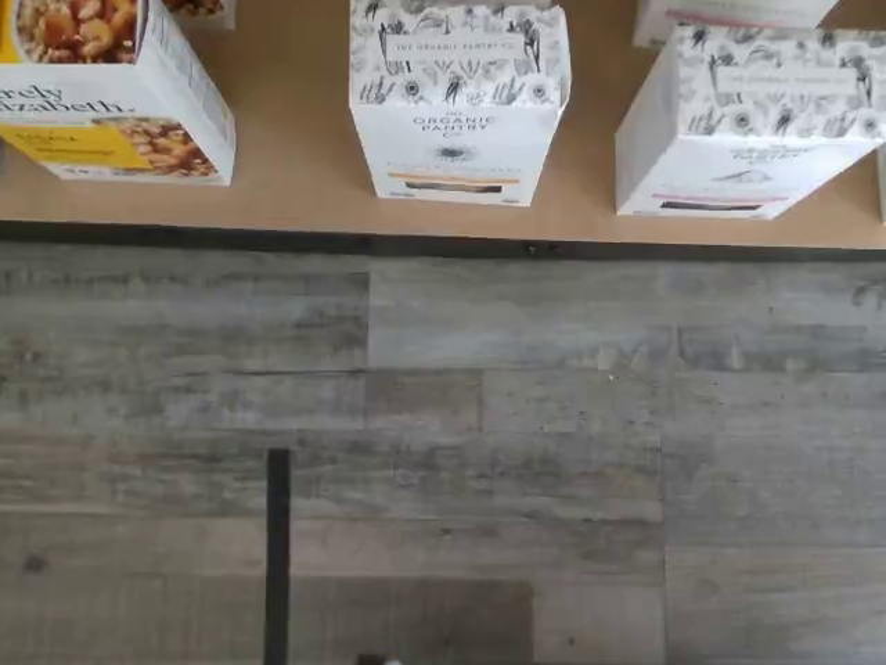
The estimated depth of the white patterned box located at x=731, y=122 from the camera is 0.468 m.
